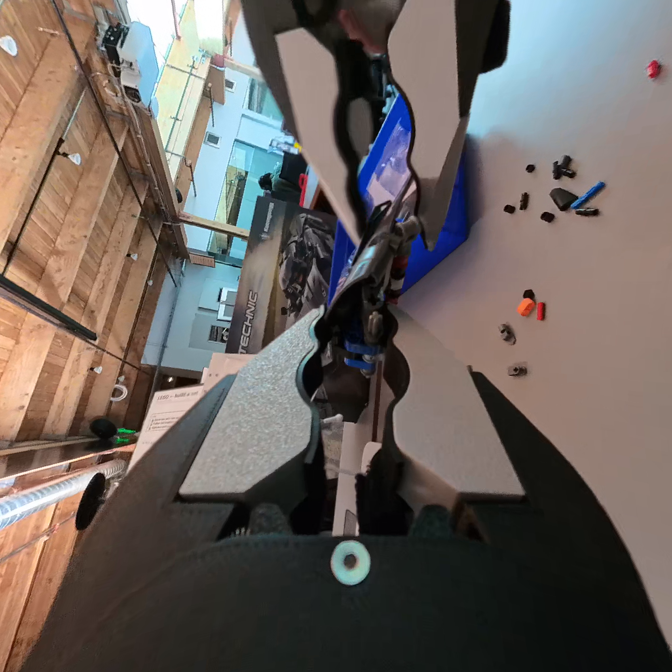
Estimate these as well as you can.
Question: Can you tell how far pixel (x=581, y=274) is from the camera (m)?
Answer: I'd estimate 0.235 m.

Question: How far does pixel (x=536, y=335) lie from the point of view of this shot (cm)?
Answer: That's 26.2 cm.

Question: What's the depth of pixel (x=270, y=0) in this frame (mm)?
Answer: Roughly 127 mm from the viewpoint.

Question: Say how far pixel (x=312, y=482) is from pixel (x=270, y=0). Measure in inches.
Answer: Somewhere around 6.8 in.

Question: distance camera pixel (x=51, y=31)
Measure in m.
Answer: Looks like 3.386 m.

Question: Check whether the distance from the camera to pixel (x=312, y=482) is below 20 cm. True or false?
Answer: true

